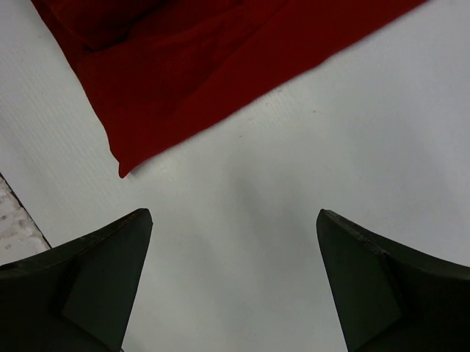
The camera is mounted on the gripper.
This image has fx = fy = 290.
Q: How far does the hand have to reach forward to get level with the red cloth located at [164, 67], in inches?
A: About 5.9 in.
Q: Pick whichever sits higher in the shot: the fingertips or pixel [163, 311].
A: The fingertips.
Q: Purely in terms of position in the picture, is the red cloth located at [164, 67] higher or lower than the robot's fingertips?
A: Higher.
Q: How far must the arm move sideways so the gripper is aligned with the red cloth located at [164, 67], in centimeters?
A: Left by 6.0 cm.
